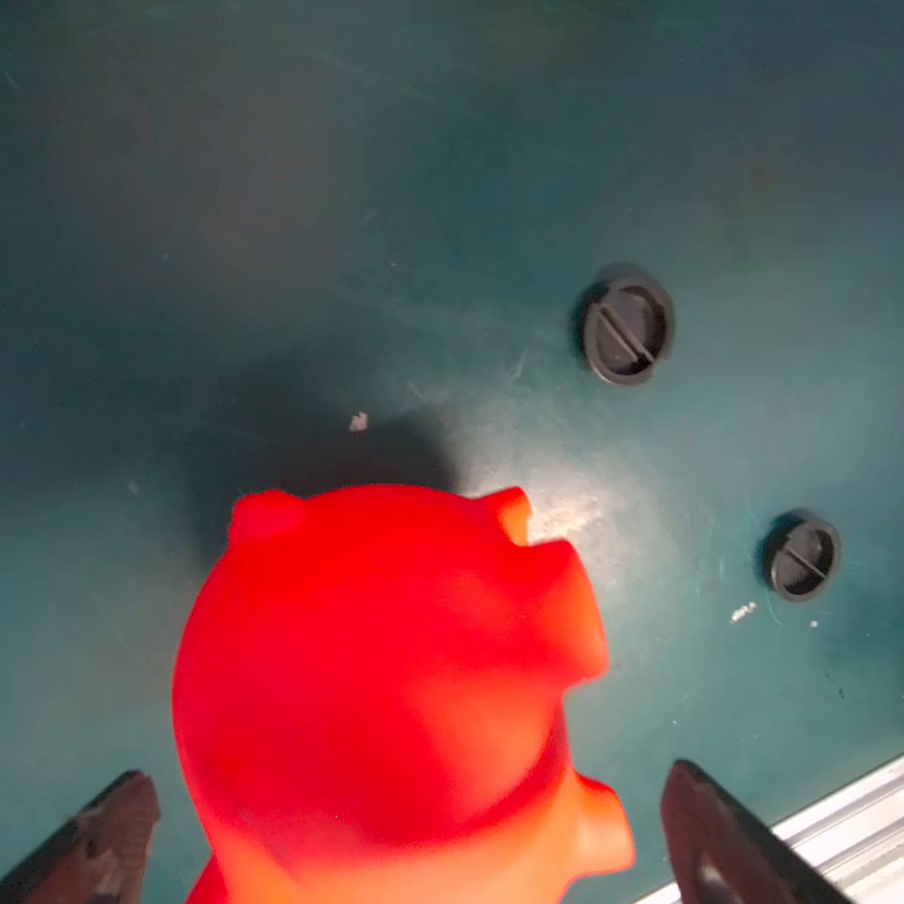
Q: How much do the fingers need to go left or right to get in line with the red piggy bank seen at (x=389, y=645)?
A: 0.3cm to the left.
